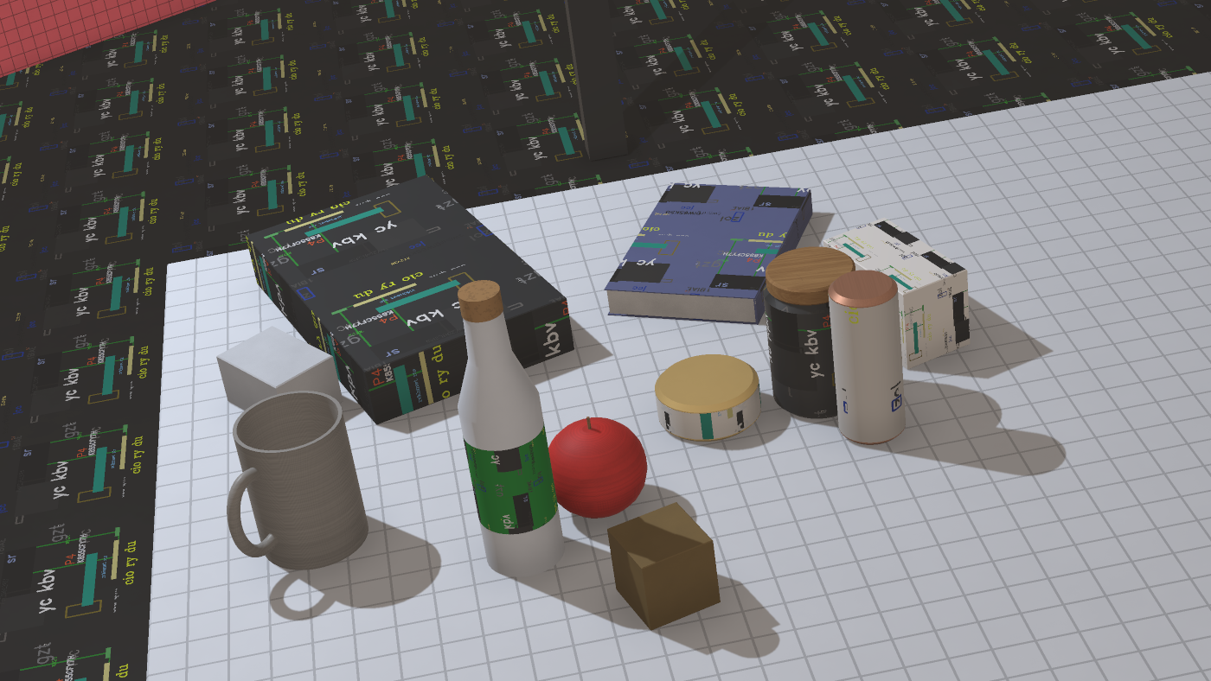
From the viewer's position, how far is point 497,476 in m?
1.499

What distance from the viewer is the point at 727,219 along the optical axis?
1.929 meters

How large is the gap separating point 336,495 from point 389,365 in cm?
19.2

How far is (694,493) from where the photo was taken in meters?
1.609

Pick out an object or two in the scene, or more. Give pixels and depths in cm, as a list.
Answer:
- jar [803,328]: 162.6 cm
- bottle [506,443]: 148.3 cm

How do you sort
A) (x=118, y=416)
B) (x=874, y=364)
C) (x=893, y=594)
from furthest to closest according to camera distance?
(x=118, y=416) → (x=874, y=364) → (x=893, y=594)

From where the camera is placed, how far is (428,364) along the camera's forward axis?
174.8 centimetres

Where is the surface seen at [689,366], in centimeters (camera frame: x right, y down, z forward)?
(6.9, 2.2, 170.1)

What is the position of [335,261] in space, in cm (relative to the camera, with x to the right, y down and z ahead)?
(-24.8, -7.2, 189.6)

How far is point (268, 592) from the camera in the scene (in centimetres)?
156.8

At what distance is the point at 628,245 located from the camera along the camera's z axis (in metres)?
1.966

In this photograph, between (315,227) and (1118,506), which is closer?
(1118,506)

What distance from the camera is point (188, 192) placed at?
4.023 metres

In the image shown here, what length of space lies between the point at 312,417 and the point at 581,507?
22.4 cm

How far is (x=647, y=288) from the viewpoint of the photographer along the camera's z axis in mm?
1837

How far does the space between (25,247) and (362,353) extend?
7.680 feet

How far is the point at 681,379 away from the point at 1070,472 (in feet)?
1.051

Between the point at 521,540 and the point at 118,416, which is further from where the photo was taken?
the point at 118,416
